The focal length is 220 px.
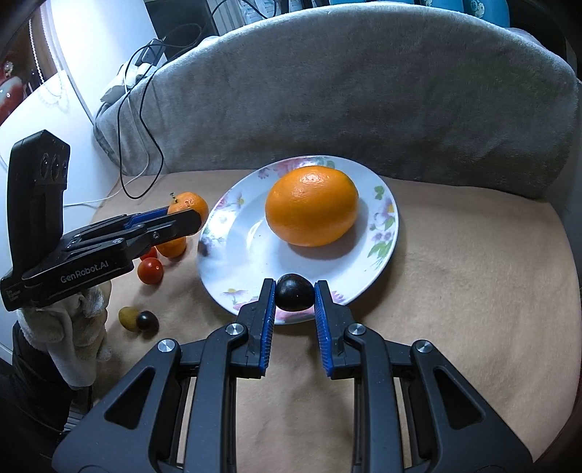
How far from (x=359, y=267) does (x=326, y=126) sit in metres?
0.151

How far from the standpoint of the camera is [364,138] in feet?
0.698

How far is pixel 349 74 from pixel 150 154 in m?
0.394

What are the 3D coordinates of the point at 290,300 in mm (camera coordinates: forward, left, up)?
(113, 1, -37)

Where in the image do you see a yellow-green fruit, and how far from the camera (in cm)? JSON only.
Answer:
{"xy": [127, 317], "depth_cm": 17.3}

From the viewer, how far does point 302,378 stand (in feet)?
0.429

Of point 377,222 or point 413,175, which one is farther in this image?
point 413,175

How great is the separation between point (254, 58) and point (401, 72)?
14.1 centimetres

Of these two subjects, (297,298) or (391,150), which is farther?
(391,150)

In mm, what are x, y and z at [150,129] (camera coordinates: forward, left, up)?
(306, 248, 175)

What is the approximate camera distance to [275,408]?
0.119 metres

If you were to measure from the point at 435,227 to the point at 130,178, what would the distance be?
2.046 feet

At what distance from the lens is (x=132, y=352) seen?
16.7cm

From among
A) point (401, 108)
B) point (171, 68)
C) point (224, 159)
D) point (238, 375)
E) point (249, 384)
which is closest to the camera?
point (238, 375)

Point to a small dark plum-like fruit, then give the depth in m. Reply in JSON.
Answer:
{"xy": [295, 292], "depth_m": 0.114}

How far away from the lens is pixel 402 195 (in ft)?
0.703

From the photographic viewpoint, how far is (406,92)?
0.153 m

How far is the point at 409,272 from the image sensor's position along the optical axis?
159 millimetres

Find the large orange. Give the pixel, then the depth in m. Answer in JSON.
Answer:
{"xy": [312, 206], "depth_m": 0.156}

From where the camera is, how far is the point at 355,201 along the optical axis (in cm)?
16.1
